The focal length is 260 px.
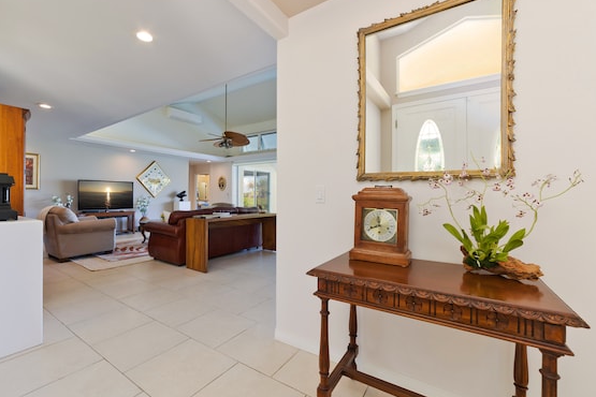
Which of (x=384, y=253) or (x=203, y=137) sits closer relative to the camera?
(x=384, y=253)

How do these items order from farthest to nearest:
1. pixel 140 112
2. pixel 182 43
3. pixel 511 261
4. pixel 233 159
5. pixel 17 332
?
pixel 233 159 > pixel 140 112 > pixel 182 43 > pixel 17 332 > pixel 511 261

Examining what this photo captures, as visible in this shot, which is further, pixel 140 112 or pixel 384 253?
pixel 140 112

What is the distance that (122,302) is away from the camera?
8.33ft

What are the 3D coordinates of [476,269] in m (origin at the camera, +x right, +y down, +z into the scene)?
(0.78, 0.31, 1.21)

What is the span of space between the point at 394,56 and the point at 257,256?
3.87 m

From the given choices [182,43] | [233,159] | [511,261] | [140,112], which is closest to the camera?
[511,261]

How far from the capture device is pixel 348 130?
171cm

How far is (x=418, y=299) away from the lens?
1.04m

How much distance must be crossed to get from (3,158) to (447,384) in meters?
4.54

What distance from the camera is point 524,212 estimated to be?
1.30 metres

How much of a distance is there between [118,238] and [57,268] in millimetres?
2922

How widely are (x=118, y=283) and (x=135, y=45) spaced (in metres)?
2.67

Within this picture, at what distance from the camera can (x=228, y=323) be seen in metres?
2.22

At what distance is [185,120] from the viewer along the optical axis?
825 centimetres

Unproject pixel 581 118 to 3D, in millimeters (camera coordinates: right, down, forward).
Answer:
(1216, -347, 1208)

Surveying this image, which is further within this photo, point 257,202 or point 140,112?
point 257,202

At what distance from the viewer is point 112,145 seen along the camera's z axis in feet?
22.1

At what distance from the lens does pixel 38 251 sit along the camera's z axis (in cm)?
181

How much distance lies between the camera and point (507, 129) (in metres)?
1.31

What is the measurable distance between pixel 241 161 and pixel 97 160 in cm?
413

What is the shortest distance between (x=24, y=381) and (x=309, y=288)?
181 centimetres

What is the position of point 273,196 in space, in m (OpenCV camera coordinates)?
(-0.97, -0.07, 9.67)
